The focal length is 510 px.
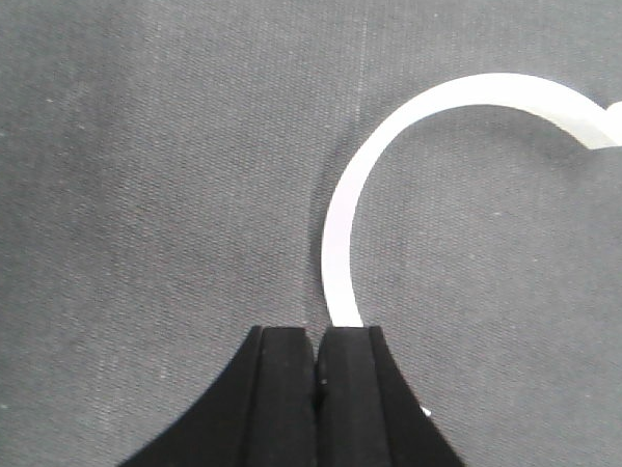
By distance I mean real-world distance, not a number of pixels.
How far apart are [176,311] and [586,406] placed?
192 millimetres

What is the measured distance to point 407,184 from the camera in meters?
0.236

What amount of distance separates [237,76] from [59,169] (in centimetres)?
8.6

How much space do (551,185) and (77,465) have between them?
24.2 cm

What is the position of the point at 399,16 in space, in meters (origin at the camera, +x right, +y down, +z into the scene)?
(0.042, -0.103, 0.241)

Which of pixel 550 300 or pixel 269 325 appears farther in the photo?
pixel 550 300

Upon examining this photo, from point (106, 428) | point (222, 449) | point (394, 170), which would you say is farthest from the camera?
point (394, 170)

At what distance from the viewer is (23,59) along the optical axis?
218 mm

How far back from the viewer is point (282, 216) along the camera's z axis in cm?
22.7

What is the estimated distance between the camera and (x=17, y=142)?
215mm

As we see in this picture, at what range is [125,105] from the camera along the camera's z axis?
0.220 m

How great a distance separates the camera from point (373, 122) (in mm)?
235

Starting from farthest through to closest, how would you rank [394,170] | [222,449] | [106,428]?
[394,170] > [106,428] > [222,449]

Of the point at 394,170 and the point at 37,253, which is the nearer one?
the point at 37,253

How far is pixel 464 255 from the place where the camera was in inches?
9.39

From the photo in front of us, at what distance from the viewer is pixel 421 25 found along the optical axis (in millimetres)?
242

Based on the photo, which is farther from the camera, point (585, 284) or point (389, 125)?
point (585, 284)

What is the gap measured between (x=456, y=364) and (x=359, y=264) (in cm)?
6.3

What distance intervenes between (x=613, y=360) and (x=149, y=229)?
8.73 inches

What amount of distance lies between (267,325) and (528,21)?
0.193m

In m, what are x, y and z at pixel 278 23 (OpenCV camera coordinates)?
(-0.015, -0.096, 0.232)

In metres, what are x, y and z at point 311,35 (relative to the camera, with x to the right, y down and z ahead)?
(0.000, -0.091, 0.234)

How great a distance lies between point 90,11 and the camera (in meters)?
0.221
